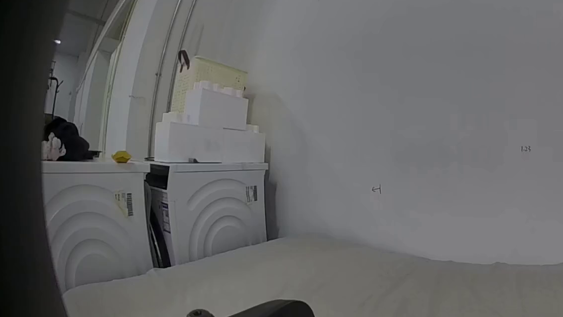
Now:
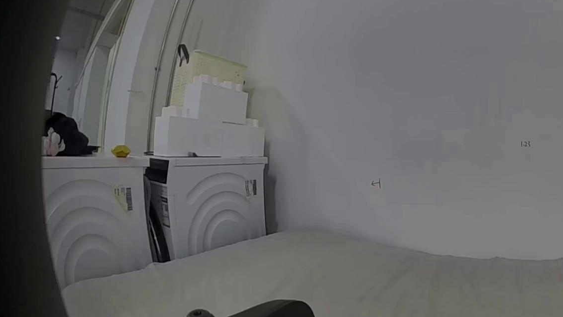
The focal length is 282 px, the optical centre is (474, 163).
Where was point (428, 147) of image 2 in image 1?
[429, 152]
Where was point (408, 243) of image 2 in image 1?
[409, 249]
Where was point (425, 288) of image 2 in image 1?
[426, 294]
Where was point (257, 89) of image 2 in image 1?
[257, 95]
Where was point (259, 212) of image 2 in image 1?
[260, 217]
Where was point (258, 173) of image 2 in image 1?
[258, 179]
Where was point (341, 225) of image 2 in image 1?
[342, 230]
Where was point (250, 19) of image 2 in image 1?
[250, 25]
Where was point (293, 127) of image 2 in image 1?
[294, 133]
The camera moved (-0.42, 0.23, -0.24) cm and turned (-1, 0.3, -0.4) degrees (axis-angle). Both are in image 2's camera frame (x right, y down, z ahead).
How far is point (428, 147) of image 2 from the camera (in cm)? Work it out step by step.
Same point in image 1: (429, 152)
Lens distortion: small
Without the rotation = (429, 152) rotated by (1, -0.3, 0.4) degrees = (428, 147)
Disparity in x = 428 - 428 = 0 px, too small to triangulate
Estimated depth ≈ 118.0 cm
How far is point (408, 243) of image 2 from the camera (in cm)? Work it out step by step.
Same point in image 1: (409, 249)
Lens distortion: small
Without the rotation = (409, 249) rotated by (1, -0.3, 0.4) degrees = (407, 243)
Disparity in x = 407 - 408 = -1 px, too small to triangulate
Estimated depth ≈ 118.3 cm
